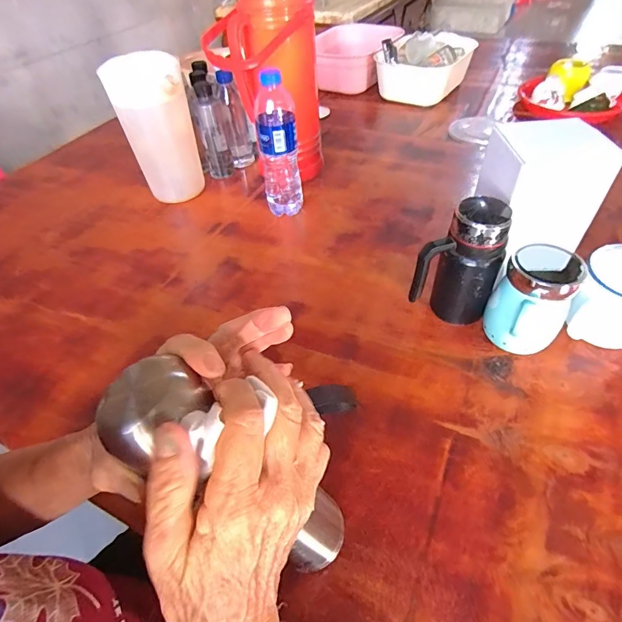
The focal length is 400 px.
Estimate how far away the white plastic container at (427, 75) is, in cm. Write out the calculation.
Edge pixels: (374, 56), (473, 55)
Real size: about 27.1 cm
Size in the image = sqrt((473 - 374)^2 + (56 - 55)^2) = 99 px
Distance = focal length * real size / size in the image = 400 * 27.1 / 99 = 109.5 cm
